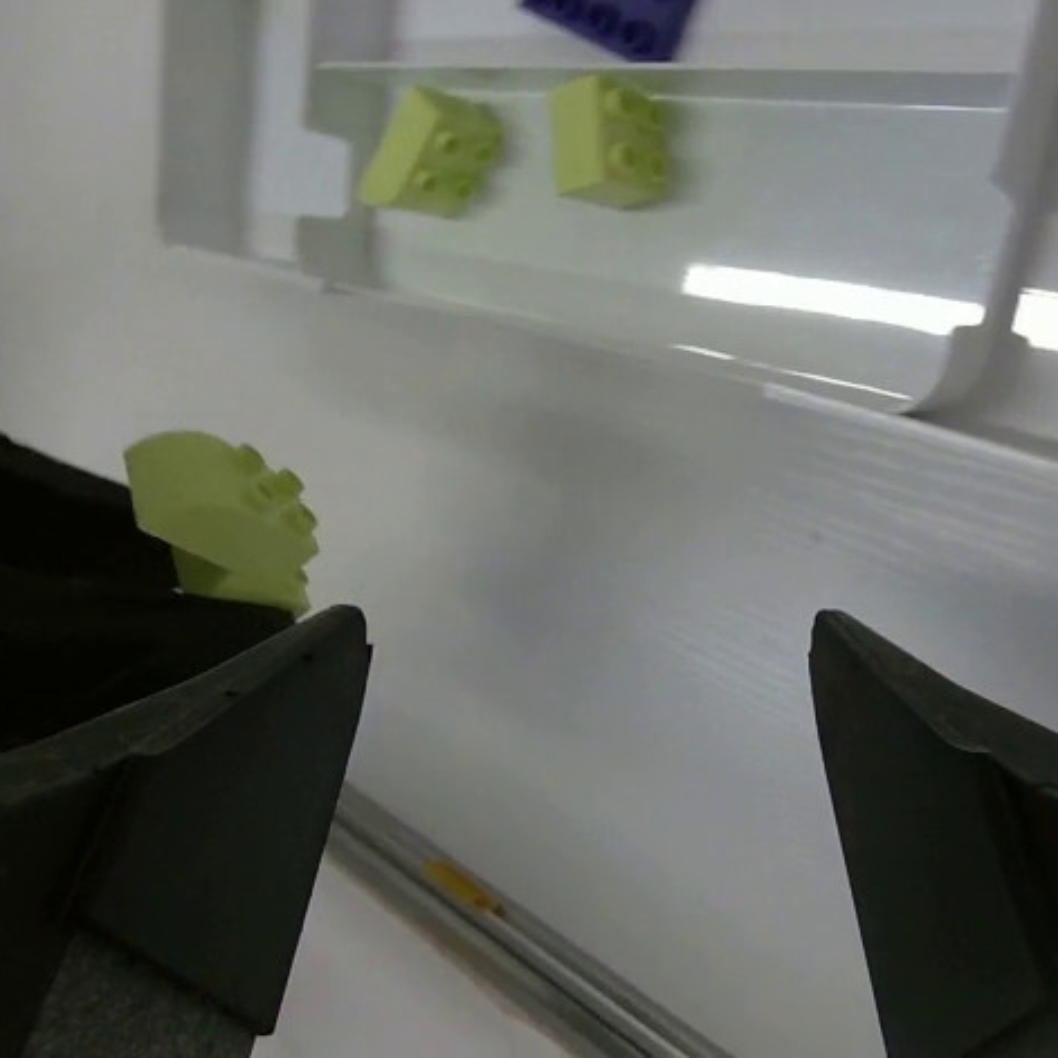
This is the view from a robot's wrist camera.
In this photo, of the yellow-green lego @ (436, 153) and the purple brick, the more distant one is the yellow-green lego.
From the yellow-green lego @ (436, 153) to the purple brick @ (636, 19) it is 8.4 centimetres.
A gripper closing on the yellow-green lego @ (436, 153) needs an opening of about 3.8 centimetres.
